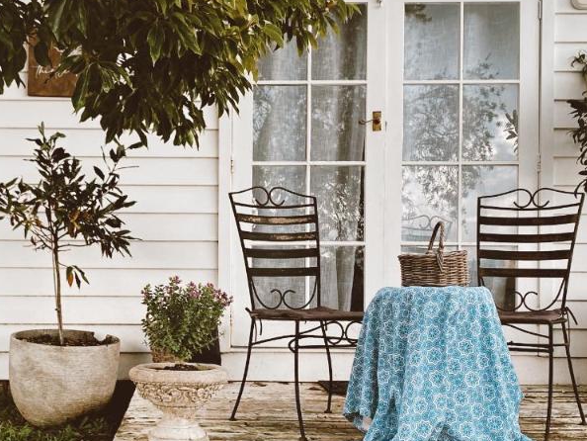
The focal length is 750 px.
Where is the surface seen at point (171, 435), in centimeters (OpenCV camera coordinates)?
(-46, 82, 277)

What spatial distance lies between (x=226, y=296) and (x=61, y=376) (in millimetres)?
1023

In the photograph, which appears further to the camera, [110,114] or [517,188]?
[517,188]

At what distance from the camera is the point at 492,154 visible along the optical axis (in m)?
4.84

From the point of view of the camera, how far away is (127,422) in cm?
319

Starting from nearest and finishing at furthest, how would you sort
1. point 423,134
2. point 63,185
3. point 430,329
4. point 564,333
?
point 430,329 < point 564,333 < point 63,185 < point 423,134

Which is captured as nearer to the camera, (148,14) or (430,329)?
(148,14)

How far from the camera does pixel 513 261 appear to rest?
15.6 ft

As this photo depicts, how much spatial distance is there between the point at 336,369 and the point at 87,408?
1529mm

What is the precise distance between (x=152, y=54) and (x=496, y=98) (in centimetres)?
335

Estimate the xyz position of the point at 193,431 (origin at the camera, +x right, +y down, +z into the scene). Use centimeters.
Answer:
(-38, 81, 280)

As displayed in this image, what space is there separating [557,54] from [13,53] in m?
3.68

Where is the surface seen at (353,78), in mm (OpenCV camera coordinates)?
(351, -859, 4785)

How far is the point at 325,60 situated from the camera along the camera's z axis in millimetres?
4791

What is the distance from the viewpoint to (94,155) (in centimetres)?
457

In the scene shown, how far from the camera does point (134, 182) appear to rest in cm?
456

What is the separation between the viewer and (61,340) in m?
4.13

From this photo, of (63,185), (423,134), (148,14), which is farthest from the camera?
(423,134)

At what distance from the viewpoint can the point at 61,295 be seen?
444cm

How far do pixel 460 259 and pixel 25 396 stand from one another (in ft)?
8.08

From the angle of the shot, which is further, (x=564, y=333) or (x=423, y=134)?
(x=423, y=134)

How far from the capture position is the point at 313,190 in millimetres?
4733

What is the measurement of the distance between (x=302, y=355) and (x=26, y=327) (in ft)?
5.68
